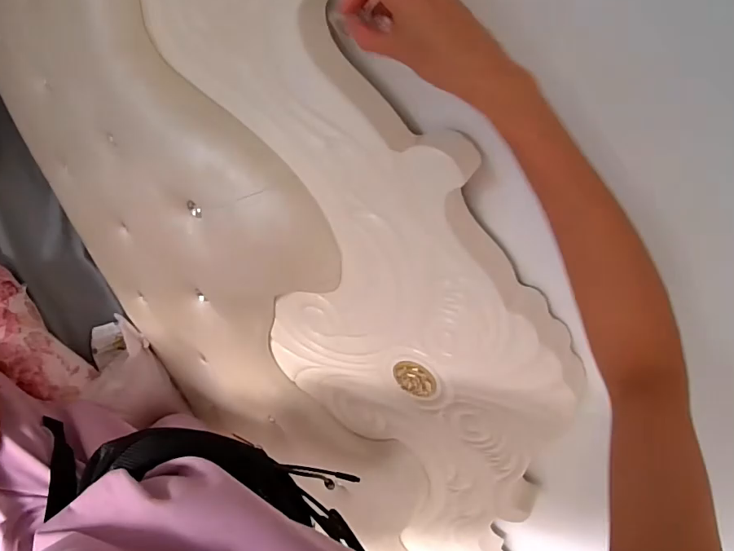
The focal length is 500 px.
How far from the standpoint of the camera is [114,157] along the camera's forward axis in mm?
551

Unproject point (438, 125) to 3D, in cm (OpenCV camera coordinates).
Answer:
(6.9, -13.8, 45.0)

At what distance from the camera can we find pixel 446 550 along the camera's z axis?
31.19 inches

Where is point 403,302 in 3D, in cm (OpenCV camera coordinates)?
(3.8, 2.7, 51.5)

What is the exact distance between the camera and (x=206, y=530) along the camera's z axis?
0.257m

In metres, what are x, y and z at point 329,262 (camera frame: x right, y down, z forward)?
(-0.039, -0.013, 0.531)

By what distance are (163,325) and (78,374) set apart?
0.170 meters

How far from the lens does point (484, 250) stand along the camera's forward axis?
0.451 m

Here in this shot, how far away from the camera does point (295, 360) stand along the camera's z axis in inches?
27.07

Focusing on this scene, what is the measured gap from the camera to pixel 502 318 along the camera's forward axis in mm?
462

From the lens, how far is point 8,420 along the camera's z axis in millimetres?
465

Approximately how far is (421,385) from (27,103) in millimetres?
686

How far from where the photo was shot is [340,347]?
1.996 ft

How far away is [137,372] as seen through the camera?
77.0 centimetres
